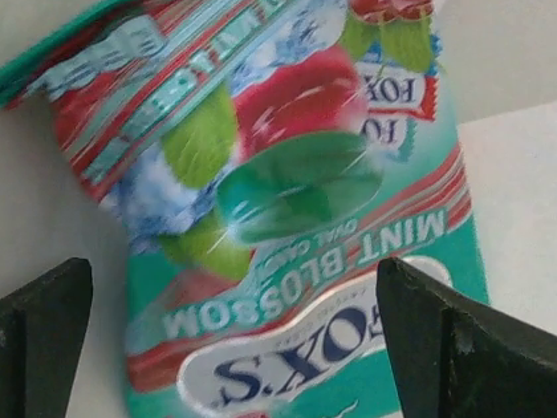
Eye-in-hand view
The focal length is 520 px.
the teal mint packet seen at (281, 220) range from camera: 5.4 in
depth of the spot at (314, 227): 5.6 in
the spot at (129, 139) distance from viewpoint: 4.6 in
viewer distance to the spot at (314, 65): 5.3 in
measured depth of the spot at (356, 36): 5.5 in
